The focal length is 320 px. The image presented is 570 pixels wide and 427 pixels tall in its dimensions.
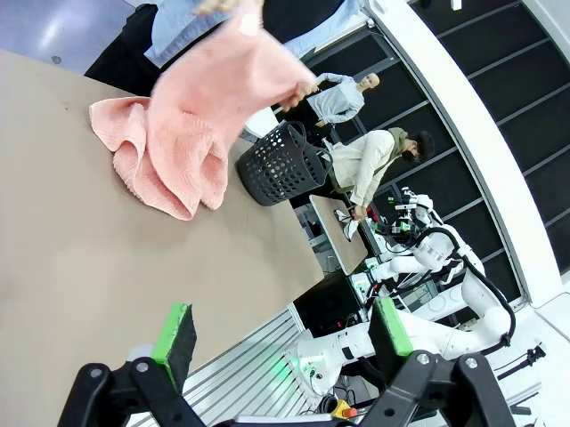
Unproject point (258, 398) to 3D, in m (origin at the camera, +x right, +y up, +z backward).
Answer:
(-0.065, -0.478, -0.763)

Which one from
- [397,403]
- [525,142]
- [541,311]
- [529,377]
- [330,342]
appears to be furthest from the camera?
[525,142]

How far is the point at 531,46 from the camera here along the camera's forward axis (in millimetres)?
3497

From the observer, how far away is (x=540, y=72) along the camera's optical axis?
350.6cm

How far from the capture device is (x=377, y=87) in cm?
480.8

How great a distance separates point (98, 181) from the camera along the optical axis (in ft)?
1.52

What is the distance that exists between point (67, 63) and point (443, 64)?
191.32 inches

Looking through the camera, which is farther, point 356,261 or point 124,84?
point 356,261

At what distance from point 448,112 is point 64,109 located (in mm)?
4901

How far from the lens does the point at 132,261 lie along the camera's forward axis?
0.46m

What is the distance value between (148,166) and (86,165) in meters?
0.14

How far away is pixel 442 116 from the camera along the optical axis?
4.38 metres

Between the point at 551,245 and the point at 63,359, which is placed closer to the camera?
the point at 63,359

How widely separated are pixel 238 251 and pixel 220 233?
6.6 cm

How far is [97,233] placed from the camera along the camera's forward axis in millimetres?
422

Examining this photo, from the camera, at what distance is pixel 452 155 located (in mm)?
4411

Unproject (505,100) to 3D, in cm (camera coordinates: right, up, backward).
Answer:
(334.9, 178.0, -382.0)
